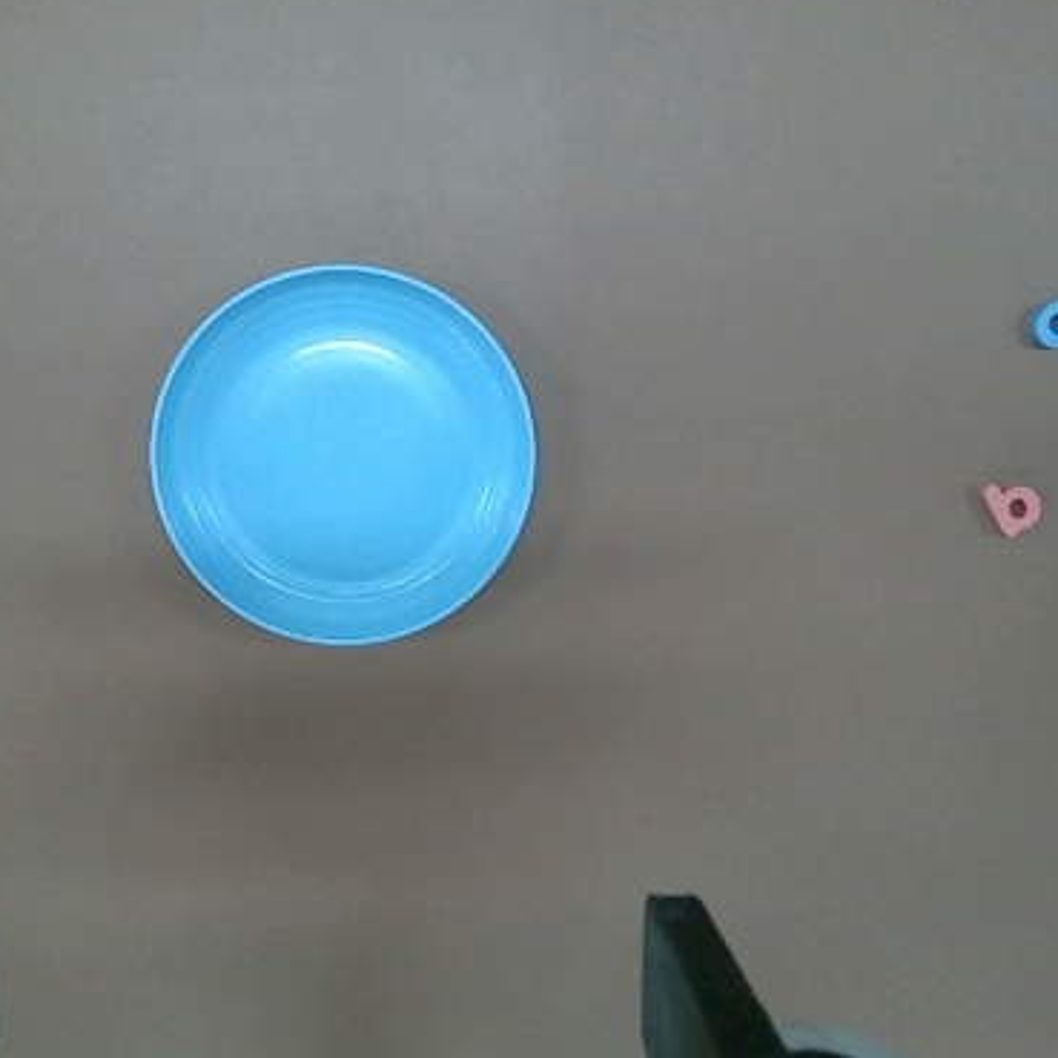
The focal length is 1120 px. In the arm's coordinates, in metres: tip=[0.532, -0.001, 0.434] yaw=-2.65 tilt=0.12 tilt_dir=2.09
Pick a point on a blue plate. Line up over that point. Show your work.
Blue plate: pixel (339, 422)
Where the gripper would land: (367, 450)
Gap right in the image ~ -0.015 m
Gap up in the image ~ 0.015 m
Image right, in the arm's axes = (cos(yaw), sin(yaw)) = (cos(-2.65), sin(-2.65)) = (-0.882, -0.472)
Image up, in the arm's axes = (-sin(yaw), cos(yaw)) = (0.472, -0.882)
Move = gap right * image right + gap up * image up = -0.015 * (-0.882, -0.472) + 0.015 * (0.472, -0.882) = (0.020, -0.006) m
Target = tip + move = (0.532, -0.001) + (0.020, -0.006) = (0.552, -0.007) m
Length of the move = sqrt(0.020**2 + (-0.006)**2) = 0.021 m
Lined up already (within 0.02 m)? 0.021 >= 0.02, so no
